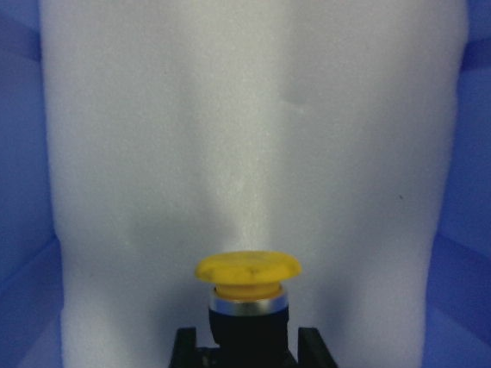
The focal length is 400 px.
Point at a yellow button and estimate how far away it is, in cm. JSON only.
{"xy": [243, 275], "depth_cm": 15.2}
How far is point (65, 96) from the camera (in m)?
0.16
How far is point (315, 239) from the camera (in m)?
0.18
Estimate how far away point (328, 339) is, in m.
0.20
